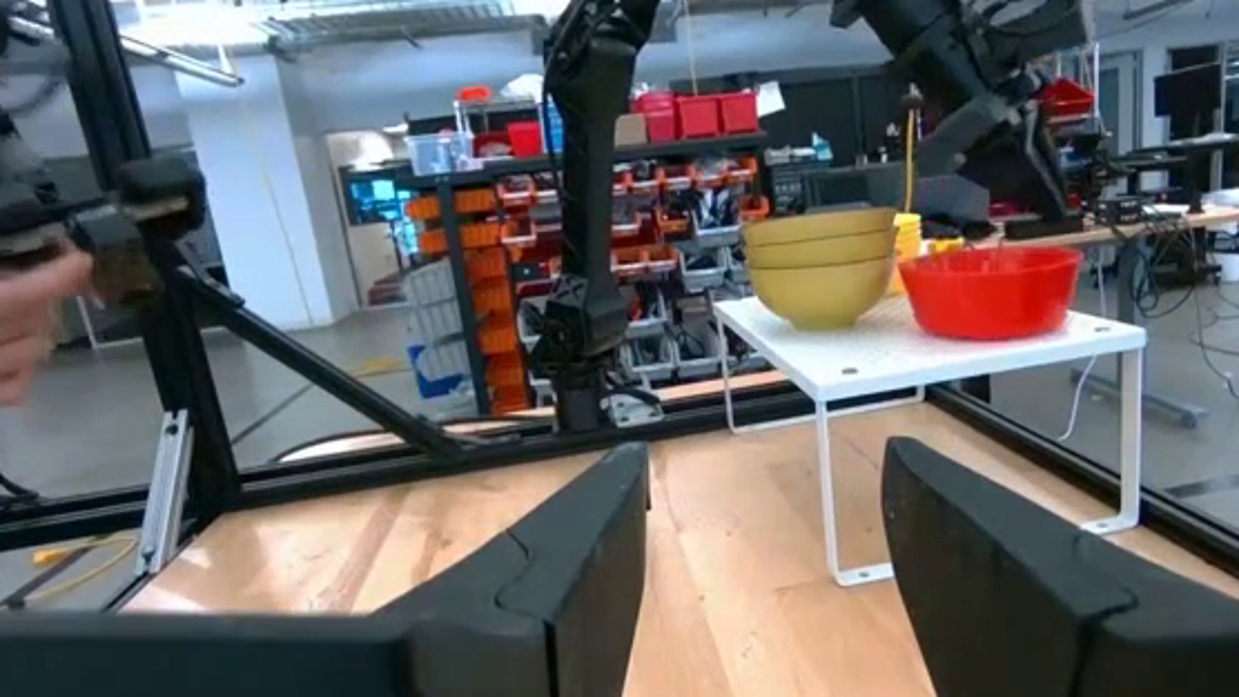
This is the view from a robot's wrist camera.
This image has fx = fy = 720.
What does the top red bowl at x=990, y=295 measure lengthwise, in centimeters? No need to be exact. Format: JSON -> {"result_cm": 10}
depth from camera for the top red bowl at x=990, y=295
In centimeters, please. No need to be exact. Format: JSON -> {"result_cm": 46}
